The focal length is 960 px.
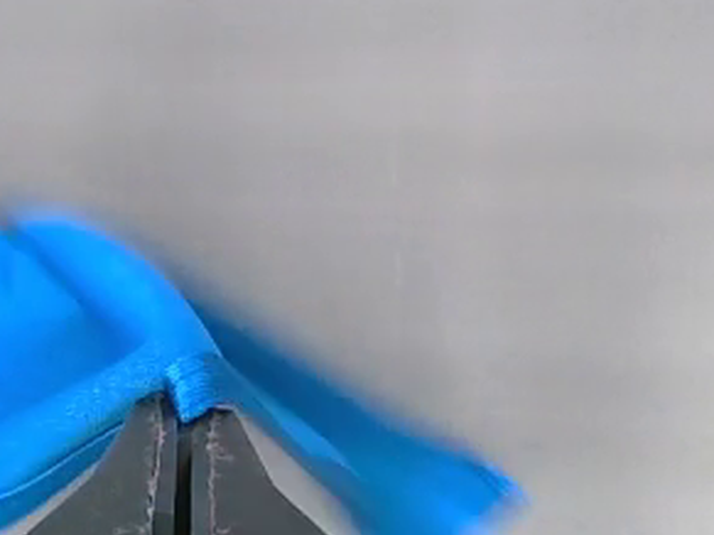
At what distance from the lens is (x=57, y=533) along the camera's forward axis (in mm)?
88

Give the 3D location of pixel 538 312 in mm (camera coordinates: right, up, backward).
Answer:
(98, -26, -548)

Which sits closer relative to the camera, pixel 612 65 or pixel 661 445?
pixel 661 445

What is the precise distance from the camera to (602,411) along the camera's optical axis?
0.526 m

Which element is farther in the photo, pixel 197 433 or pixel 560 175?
pixel 560 175

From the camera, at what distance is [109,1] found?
65.5 centimetres

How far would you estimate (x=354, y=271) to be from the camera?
567 mm

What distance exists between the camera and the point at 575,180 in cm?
57.5

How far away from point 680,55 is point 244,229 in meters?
0.273

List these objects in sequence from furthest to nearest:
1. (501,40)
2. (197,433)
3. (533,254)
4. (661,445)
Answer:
(501,40) > (533,254) > (661,445) > (197,433)

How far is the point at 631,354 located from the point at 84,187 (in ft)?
1.119

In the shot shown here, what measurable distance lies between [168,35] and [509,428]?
33.7cm

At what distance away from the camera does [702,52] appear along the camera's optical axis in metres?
0.595

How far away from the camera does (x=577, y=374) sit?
534mm

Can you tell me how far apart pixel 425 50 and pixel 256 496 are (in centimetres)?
54.0

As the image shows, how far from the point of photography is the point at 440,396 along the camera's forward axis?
1.758 ft

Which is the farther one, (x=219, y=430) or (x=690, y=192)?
(x=690, y=192)

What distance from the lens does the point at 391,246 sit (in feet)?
1.870

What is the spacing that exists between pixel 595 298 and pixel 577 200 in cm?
5.9

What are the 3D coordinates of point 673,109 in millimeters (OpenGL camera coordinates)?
(177, 89, -585)

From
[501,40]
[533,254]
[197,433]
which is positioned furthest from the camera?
[501,40]

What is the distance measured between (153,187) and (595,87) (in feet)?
0.889

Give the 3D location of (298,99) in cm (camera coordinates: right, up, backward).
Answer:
(-3.8, 10.5, -61.2)
